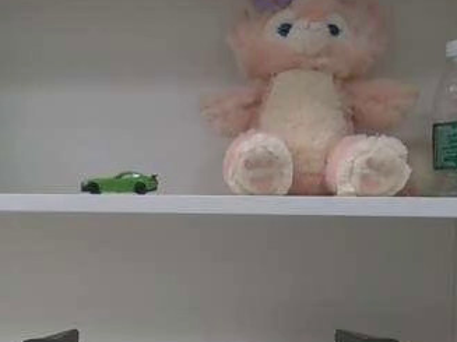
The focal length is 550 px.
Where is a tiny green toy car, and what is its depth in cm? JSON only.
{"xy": [126, 182], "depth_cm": 57.8}
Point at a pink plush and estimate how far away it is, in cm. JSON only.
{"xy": [306, 109], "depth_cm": 62.2}
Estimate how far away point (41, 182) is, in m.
0.821
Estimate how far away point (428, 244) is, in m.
0.743
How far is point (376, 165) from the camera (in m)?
0.539
